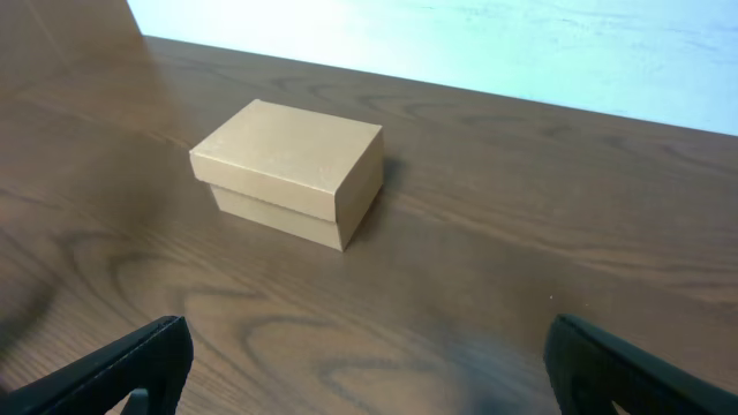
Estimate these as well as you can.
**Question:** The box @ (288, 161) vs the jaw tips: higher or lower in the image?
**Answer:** higher

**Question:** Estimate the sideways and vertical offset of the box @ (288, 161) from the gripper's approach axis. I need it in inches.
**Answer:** left 3.5 and down 2.3

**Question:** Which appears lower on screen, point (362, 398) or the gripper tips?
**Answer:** point (362, 398)

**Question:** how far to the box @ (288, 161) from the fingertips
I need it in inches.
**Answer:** 13.8

